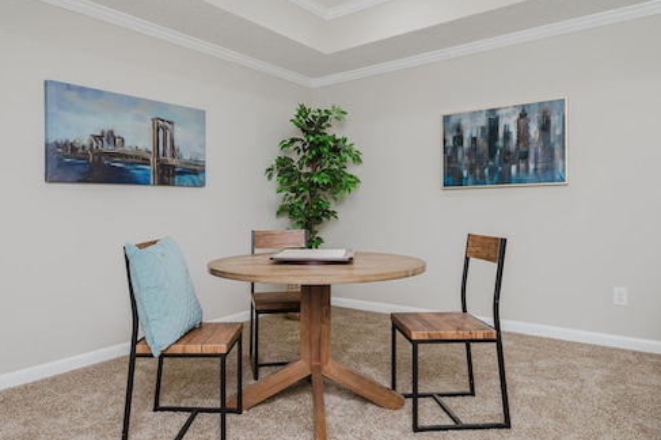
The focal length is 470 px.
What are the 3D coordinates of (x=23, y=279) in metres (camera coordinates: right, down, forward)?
(-1.72, 0.33, 2.52)

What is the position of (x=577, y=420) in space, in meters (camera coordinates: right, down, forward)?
(1.07, 0.87, 2.10)

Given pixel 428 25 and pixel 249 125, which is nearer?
pixel 428 25

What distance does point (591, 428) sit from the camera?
2.02 meters

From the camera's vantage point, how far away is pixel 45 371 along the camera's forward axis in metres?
2.58

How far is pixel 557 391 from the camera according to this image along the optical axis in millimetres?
2428

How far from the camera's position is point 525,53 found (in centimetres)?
361

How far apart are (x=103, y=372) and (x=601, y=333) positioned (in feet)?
10.7

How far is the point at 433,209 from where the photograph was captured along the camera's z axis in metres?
4.02

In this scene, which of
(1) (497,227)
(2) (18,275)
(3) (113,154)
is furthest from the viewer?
(1) (497,227)

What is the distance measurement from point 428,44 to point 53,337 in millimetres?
3319

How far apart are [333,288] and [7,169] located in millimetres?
2967

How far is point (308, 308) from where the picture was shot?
2.10 meters

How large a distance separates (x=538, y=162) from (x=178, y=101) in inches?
104

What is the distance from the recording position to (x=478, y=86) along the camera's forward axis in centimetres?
381

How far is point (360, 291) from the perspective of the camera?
4.46 m

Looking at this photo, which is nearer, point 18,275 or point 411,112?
point 18,275

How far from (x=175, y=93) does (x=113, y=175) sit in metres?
0.83

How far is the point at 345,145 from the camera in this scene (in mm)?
4244

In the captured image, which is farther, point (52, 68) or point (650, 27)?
point (650, 27)

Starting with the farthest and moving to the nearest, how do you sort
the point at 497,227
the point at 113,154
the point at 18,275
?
the point at 497,227 → the point at 113,154 → the point at 18,275

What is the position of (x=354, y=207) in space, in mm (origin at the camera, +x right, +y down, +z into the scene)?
(222, -118, 4464)

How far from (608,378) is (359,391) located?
1456 millimetres
